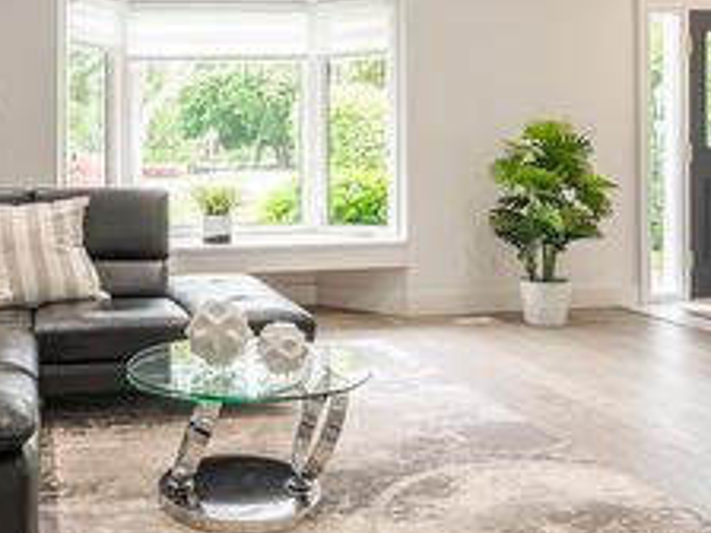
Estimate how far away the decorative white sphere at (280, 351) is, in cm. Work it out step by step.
Edge pixels: (256, 348), (310, 348)
Physical size: about 15.4 cm
Size in pixels = 310 - 256 = 54 px
Focal length: about 1040 px
Depth = focal length * physical size / size in pixels = 1040 * 15.4 / 54 = 296.6 cm
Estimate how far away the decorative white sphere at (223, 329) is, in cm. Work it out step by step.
Edge pixels: (186, 333), (252, 333)
Physical size: about 19.7 cm
Size in pixels = 252 - 186 = 66 px
Depth = focal length * physical size / size in pixels = 1040 * 19.7 / 66 = 310.4 cm
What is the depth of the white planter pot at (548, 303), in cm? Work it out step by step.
Edge pixels: (519, 298), (571, 298)
Physical size: about 31.0 cm
Size in pixels = 571 - 519 = 52 px
Depth = focal length * physical size / size in pixels = 1040 * 31.0 / 52 = 620.0 cm
